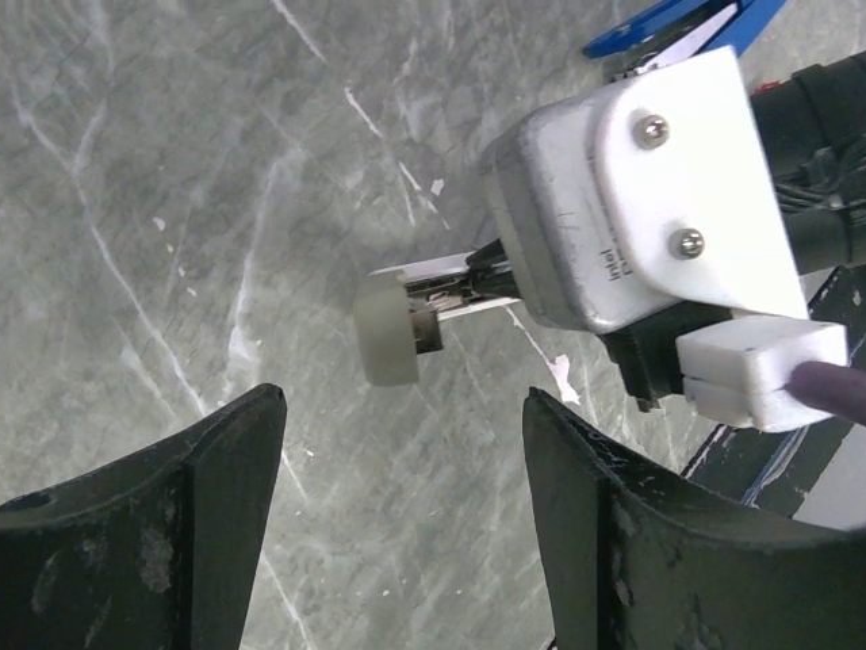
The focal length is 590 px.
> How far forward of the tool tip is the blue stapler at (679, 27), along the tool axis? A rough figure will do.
0.25 metres
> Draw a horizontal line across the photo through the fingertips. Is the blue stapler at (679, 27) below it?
no
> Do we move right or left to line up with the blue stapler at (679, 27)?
right
